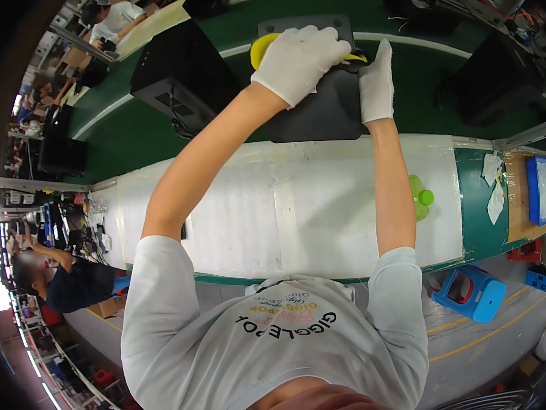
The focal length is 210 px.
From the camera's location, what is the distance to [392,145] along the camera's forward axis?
25.2 cm

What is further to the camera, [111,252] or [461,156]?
[111,252]

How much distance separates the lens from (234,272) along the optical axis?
24.45 inches

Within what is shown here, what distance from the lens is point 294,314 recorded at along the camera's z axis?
273 millimetres

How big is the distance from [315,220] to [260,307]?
1.086 ft

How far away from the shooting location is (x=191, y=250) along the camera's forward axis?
2.180ft

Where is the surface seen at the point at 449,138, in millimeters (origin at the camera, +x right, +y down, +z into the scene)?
(572, -221, 474)

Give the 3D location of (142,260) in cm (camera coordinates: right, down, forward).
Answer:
(-15.6, 6.4, 20.7)

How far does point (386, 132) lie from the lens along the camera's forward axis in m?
0.249

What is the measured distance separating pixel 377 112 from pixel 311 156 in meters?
0.340

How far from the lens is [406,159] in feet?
1.679

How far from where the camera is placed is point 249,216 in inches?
24.06

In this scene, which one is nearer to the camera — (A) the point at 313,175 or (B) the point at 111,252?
(A) the point at 313,175

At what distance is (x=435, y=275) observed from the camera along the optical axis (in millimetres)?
1157

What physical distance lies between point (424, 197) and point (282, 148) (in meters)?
0.402

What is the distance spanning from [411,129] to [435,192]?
20.9 cm

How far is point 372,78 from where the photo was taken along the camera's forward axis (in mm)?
215

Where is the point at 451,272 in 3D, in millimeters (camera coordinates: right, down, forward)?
(1201, 462, 981)

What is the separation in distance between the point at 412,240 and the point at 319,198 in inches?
12.77

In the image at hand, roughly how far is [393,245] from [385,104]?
0.206 m
